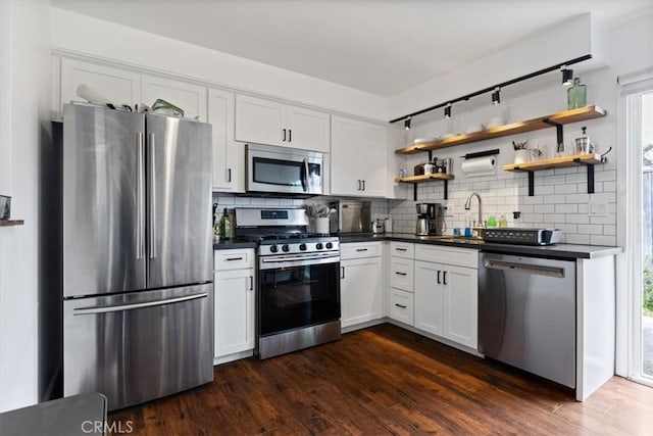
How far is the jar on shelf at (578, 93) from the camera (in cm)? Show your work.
Edge pixels: (577, 77), (577, 108)
Actual size ~ 24.1 cm
Size in the image = 108 - 77 = 31 px
Focal length ~ 330 px
Depth = focal length * actual size / size in the image = 330 * 24.1 / 31 = 256.5 cm
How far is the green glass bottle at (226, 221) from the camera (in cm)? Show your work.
Edge pixels: (225, 207), (225, 239)
Actual size ~ 30.2 cm
Size in the image = 239 - 207 = 32 px
Depth = focal length * actual size / size in the image = 330 * 30.2 / 32 = 311.4 cm
